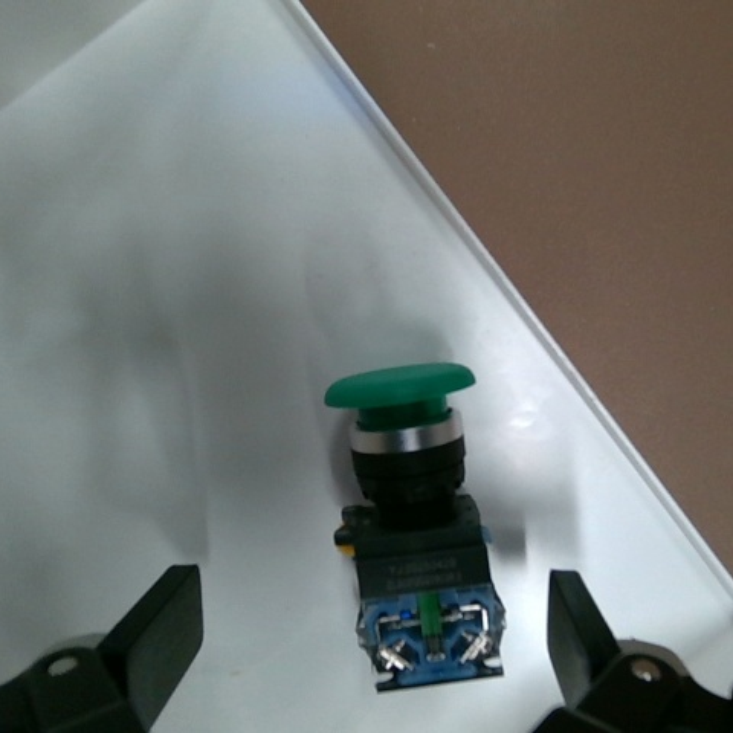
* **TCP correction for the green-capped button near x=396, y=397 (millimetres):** 5 to the right, then 54 up
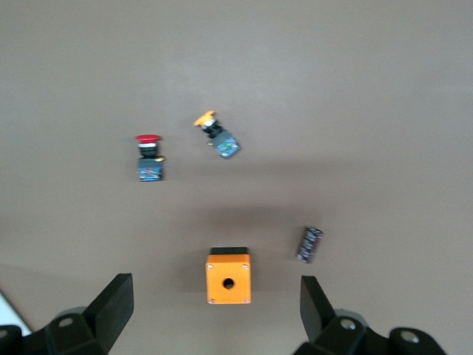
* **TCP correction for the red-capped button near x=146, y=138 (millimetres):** 139 to the left, then 89 up
